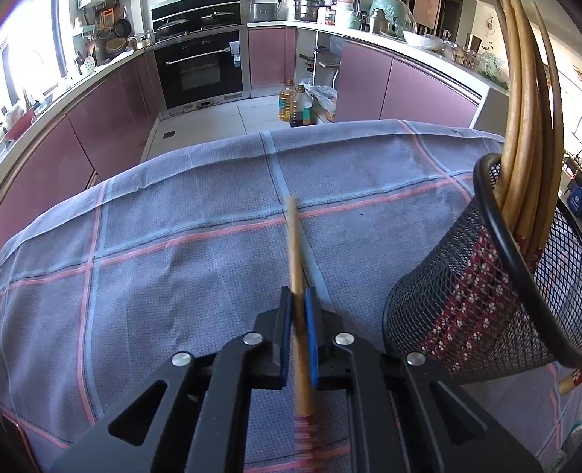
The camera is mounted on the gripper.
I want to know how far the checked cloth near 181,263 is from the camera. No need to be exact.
12 centimeters
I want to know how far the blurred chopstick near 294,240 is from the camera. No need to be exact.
13 centimeters
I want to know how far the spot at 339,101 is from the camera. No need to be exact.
116 centimeters
